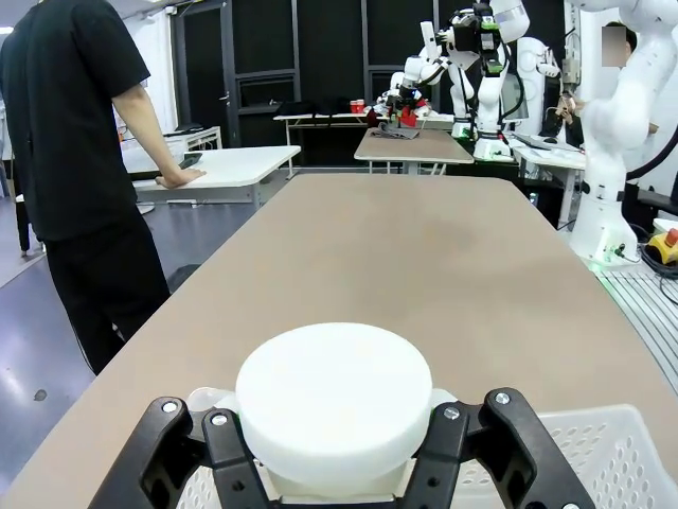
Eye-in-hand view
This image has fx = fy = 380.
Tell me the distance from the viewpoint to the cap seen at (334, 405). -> 95 mm
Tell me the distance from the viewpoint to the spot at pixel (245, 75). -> 4818 mm
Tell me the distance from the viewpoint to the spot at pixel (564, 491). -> 71 mm
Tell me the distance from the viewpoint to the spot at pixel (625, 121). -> 597 mm
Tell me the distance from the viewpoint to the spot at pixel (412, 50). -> 4243 mm
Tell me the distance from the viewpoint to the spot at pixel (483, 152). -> 1827 mm
